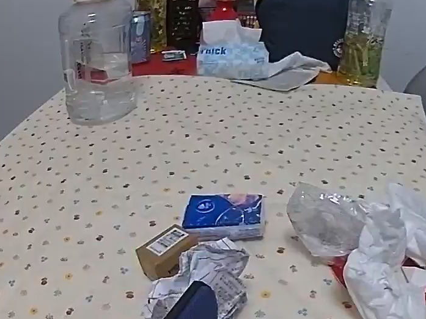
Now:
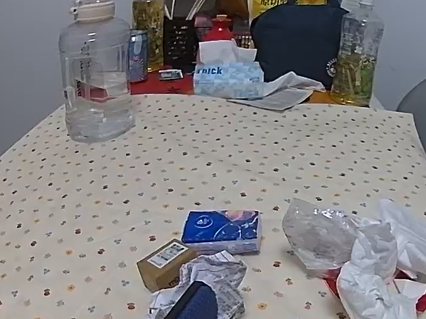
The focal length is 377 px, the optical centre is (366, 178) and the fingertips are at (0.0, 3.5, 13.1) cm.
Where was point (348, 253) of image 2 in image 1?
[356, 240]
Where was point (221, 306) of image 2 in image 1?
[222, 297]
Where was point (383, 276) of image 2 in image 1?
[391, 264]
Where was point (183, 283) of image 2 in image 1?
[183, 272]
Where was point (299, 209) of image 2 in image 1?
[305, 193]
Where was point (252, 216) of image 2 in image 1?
[255, 200]
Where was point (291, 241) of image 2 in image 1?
[296, 226]
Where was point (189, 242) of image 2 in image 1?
[190, 227]
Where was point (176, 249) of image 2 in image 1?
[176, 235]
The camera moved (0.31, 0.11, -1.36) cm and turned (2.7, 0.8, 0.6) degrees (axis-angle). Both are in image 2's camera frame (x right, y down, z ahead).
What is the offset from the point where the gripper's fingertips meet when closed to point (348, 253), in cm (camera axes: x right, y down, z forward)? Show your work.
Match in image 1: (356, 240)
Lens distortion: small
With the camera's turn undone = (356, 240) rotated by (-2.7, -0.8, -0.6) degrees = (351, 259)
Shift in y = 259 − 253 = 6 px, too small to triangulate
Depth ≈ 30.3 cm
Right of the camera = (x − centre x) × depth / focal length = (348 − 366) × 30.3 / 377 = -1.4 cm
Down from the camera = (y − centre y) × depth / focal length = (253 − 178) × 30.3 / 377 = 6.0 cm
From the fingertips = (right, down, depth) − fingertips = (-1.4, 6.0, 30.3) − (0.0, 3.5, 13.1) = (-1.4, 2.5, 17.2) cm
If I closed now, would that point be between the fingertips? no
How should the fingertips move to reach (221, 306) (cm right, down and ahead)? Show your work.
Match in image 1: (222, 297)
Lens distortion: too large to triangulate
Depth ≈ 23.8 cm
Right of the camera ≈ -10.1 cm
Down from the camera ≈ 9.0 cm
From the fingertips = (right, down, depth) − fingertips = (-10.1, 9.0, 23.8) − (0.0, 3.5, 13.1) = (-10.1, 5.5, 10.7) cm
If I closed now, would that point be between the fingertips? no
